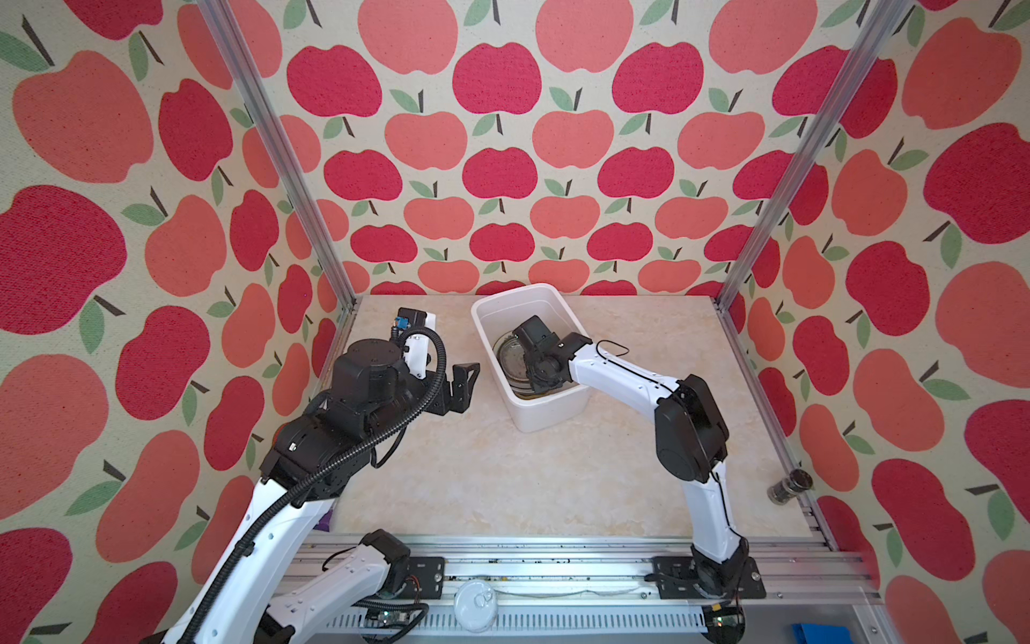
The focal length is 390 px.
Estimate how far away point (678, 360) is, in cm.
109.9
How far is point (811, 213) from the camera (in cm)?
90.3
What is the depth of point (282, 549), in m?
0.385
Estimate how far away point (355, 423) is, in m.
0.427
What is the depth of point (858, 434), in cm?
77.8
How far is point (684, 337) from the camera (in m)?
1.151
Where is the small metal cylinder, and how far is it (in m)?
(781, 491), 0.827 m
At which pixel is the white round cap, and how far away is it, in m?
(476, 600), 0.682 m
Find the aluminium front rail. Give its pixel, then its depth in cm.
(584, 586), 75.1 cm
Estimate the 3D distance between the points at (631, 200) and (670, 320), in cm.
38.3
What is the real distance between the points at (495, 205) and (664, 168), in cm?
43.0
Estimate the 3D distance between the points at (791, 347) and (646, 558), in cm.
61.6
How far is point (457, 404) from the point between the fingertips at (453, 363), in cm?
9.9
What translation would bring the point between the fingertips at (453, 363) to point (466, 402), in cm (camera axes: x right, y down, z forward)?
3.1, 4.9, -8.5
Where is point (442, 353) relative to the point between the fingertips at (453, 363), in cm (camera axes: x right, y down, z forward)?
1.9, -2.4, -19.4
